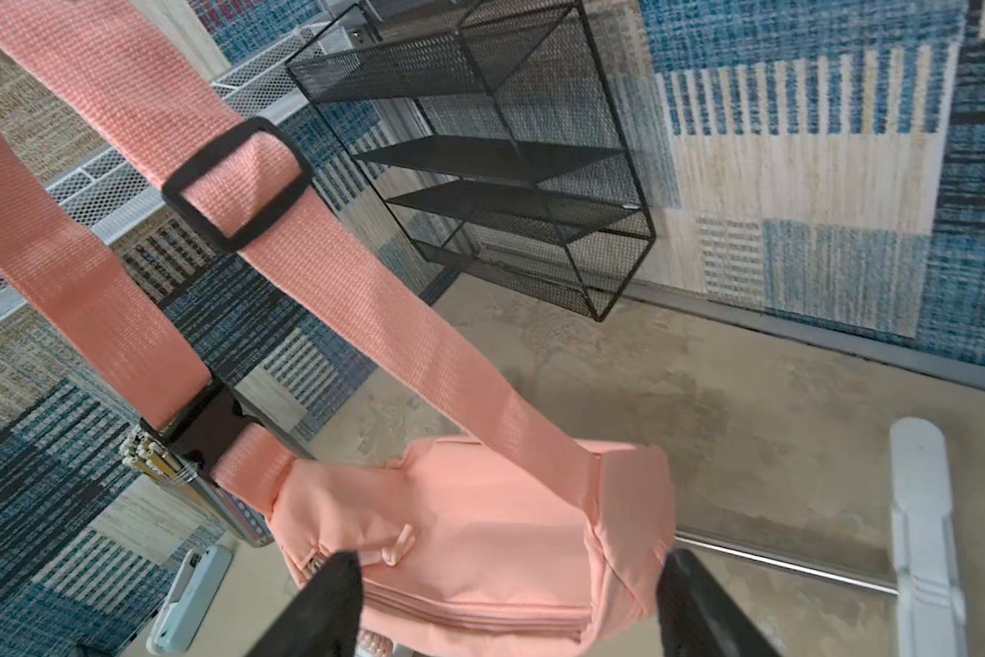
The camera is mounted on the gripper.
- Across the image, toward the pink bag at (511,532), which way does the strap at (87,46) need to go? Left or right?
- Right
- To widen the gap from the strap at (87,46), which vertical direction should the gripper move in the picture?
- Down
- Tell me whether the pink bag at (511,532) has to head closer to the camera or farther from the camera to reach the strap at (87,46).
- Closer
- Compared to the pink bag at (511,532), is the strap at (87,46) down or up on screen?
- Up
